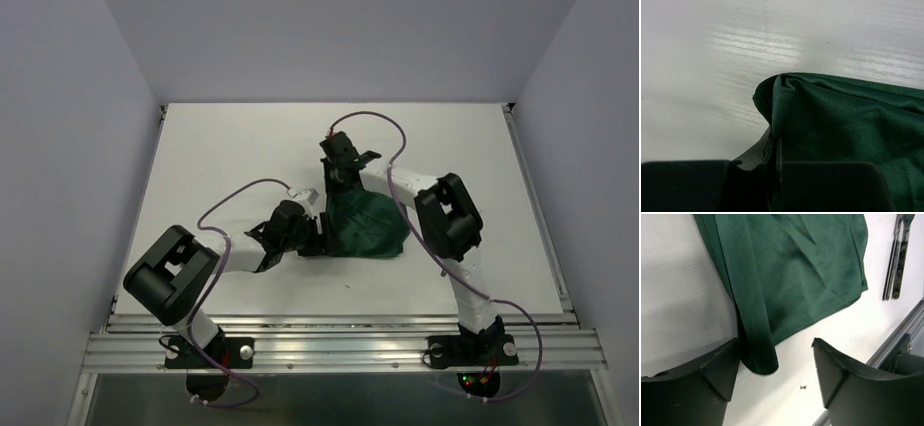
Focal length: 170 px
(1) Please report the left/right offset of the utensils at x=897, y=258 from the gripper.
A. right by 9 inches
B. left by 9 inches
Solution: A. right by 9 inches
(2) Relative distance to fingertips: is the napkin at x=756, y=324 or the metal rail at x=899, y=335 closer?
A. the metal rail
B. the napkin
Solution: B. the napkin
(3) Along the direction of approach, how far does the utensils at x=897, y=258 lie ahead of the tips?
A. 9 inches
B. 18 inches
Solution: A. 9 inches
